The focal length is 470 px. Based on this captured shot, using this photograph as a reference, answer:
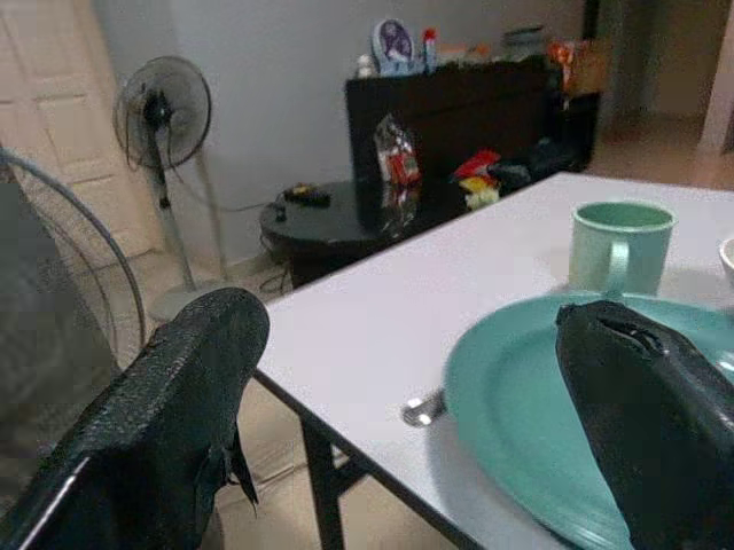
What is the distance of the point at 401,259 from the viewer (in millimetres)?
558

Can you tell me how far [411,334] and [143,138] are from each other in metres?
1.33

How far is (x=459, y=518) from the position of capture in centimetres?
24.1

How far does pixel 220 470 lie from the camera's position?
76mm

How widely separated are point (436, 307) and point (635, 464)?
0.37 meters

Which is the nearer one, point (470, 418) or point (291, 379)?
point (470, 418)

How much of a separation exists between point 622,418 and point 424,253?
49.8cm

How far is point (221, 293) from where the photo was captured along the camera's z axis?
0.09 m

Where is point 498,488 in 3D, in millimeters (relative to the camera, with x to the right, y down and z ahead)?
(70, 116, 253)

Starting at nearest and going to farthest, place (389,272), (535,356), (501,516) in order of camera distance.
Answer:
(501,516) → (535,356) → (389,272)

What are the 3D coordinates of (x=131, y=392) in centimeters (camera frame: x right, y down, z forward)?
(-3.2, 1.6, 6.2)

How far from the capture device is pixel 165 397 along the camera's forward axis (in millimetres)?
62

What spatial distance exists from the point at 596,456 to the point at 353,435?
0.24 m

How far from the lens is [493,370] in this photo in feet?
1.03

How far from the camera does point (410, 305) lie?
0.46m

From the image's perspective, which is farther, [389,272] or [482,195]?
[482,195]

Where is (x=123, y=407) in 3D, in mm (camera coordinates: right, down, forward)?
(-32, 17, 60)

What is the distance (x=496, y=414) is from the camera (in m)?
0.28

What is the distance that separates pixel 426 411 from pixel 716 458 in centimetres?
26.4

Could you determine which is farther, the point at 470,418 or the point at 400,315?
the point at 400,315

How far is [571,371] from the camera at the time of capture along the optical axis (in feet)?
0.30

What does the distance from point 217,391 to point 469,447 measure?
203mm

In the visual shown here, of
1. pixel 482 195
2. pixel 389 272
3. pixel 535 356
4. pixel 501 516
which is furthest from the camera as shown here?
pixel 482 195
